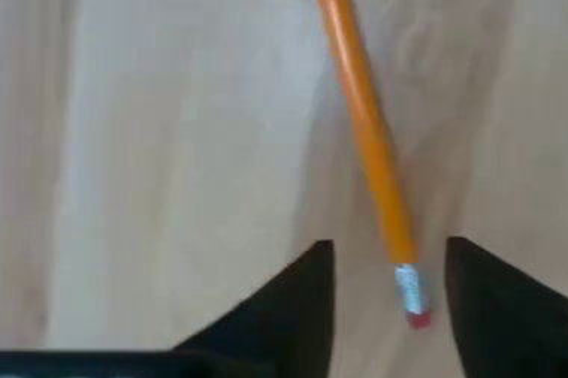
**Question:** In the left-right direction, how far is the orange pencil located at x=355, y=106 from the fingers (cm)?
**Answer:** 0.9 cm to the left

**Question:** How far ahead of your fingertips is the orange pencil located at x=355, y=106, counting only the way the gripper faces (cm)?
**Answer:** approximately 3.8 cm

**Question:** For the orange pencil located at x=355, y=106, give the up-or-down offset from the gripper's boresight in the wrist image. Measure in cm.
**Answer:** 2.8 cm up

